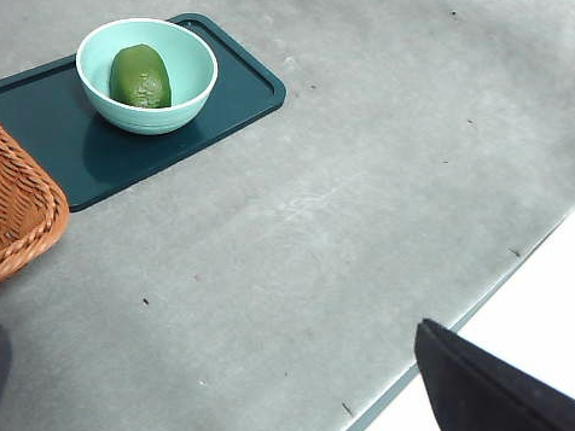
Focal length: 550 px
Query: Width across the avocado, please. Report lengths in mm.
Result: 50 millimeters.
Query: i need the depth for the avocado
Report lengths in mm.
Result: 476 millimeters.
